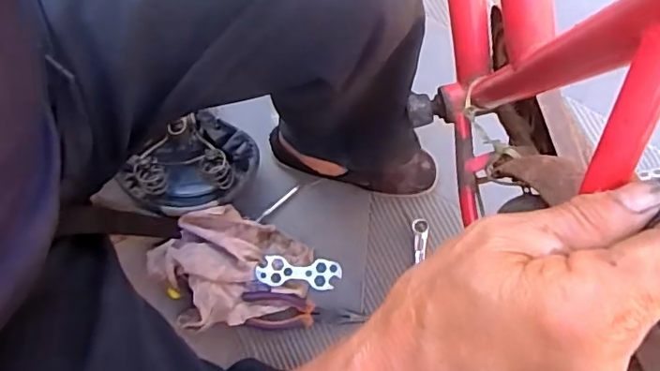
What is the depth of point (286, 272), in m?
0.81
